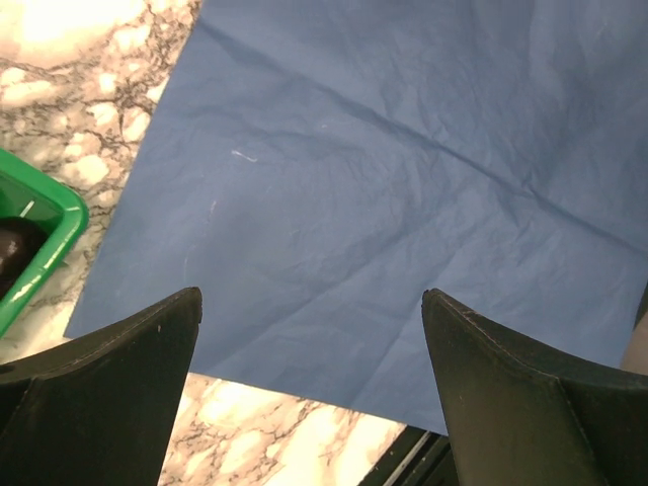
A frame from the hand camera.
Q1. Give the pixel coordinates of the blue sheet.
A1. (385,172)

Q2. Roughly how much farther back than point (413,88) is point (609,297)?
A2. about 7.5 centimeters

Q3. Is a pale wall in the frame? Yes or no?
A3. no

